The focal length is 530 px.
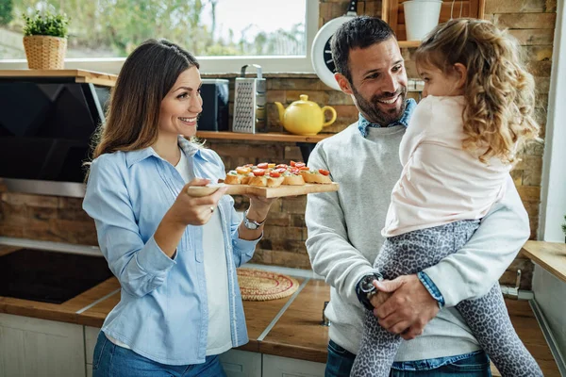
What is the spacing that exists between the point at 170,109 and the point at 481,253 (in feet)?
2.84

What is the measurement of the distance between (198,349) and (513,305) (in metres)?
1.27

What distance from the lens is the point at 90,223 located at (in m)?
2.71

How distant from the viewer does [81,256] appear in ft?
8.54

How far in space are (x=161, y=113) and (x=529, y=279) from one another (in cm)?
159

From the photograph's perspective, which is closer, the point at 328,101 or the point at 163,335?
the point at 163,335

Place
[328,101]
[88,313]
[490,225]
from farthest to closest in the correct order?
[328,101] → [88,313] → [490,225]

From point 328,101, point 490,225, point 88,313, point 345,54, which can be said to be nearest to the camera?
point 490,225

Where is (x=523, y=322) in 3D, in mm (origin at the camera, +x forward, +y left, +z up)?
(1874, -852, -477)

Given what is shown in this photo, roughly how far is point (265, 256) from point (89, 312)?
0.85 m

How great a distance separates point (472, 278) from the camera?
1.16 metres

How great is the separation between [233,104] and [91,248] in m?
1.07

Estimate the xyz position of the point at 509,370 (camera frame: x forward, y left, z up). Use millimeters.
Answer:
(1220, -524, -422)

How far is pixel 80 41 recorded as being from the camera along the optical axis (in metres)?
2.73

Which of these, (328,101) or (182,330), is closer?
(182,330)

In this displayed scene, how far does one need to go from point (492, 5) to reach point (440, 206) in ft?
3.86

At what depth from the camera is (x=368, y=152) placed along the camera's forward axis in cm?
144

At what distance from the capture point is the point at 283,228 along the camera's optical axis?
2420 millimetres

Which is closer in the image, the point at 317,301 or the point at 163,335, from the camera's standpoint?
the point at 163,335

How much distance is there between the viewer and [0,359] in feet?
6.89

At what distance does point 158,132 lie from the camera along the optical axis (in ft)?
4.83

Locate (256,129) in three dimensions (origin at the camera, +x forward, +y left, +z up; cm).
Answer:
(225, 11, 25)

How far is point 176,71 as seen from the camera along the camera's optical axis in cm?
143
